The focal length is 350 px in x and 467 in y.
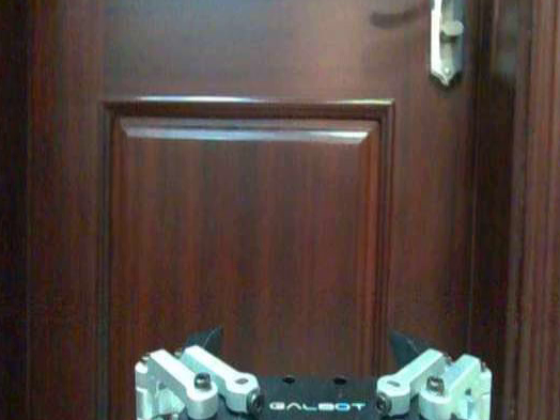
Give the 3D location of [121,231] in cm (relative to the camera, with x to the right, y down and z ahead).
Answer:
(-24.7, 2.5, 55.3)

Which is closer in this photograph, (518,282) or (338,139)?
(518,282)

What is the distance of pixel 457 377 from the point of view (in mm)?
139

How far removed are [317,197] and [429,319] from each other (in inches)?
8.24

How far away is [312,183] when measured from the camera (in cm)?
51.8

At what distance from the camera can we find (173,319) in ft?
1.791

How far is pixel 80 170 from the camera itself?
0.556 metres

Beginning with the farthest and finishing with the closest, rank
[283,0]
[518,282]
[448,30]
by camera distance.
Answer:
[283,0]
[448,30]
[518,282]

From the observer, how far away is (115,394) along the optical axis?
1.831ft

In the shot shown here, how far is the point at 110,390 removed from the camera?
0.559 meters

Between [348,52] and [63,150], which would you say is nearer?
[348,52]

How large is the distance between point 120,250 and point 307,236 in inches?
11.59

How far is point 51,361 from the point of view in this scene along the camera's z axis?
1.845 feet

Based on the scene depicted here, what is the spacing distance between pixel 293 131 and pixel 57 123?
0.372 metres

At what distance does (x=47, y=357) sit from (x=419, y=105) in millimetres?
646

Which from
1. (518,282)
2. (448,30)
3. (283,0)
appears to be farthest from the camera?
(283,0)

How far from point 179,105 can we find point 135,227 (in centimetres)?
15.8

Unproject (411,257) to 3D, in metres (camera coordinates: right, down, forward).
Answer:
(0.193, 0.051, 0.500)

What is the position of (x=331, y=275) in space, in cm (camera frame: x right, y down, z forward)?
(7.9, 7.2, 51.6)

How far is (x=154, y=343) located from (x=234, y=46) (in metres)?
0.366

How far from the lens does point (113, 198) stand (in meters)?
0.554

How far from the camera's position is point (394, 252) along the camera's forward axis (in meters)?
0.503

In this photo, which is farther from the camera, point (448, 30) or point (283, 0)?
point (283, 0)
